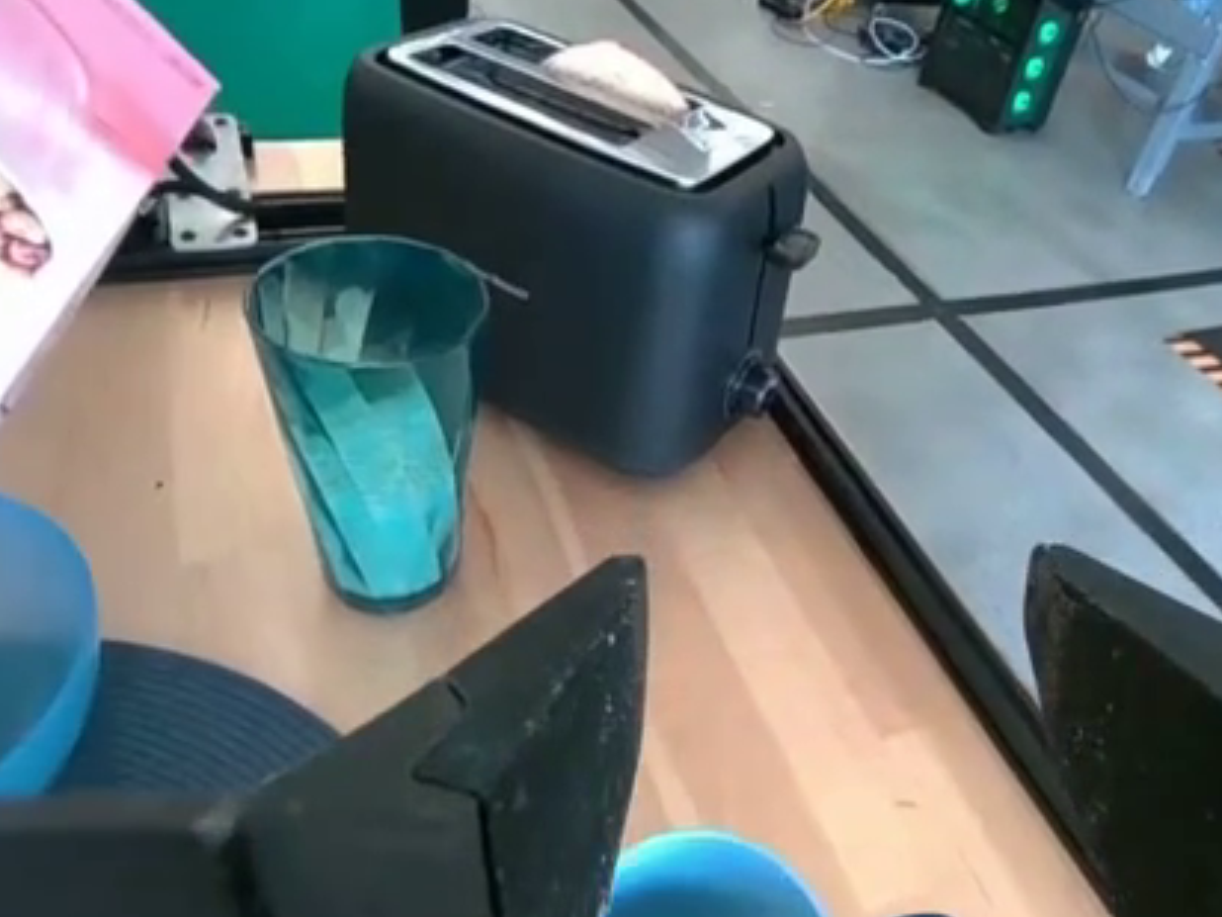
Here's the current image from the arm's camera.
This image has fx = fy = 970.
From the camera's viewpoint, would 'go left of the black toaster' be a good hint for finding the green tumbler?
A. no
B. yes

B

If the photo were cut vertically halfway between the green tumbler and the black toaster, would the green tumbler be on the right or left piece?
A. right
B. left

B

